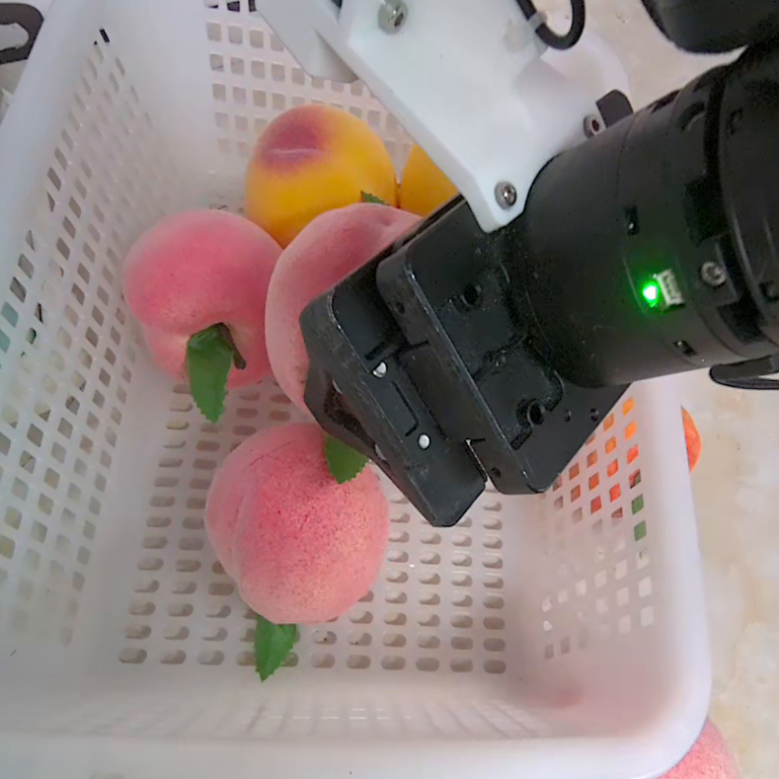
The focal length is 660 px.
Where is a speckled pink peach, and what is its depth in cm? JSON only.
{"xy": [298, 530], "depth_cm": 24.3}
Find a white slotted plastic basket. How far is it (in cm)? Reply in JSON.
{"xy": [36, 617], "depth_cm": 24.5}
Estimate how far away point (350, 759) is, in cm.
19.0
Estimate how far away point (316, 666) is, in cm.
29.5
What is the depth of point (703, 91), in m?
0.12
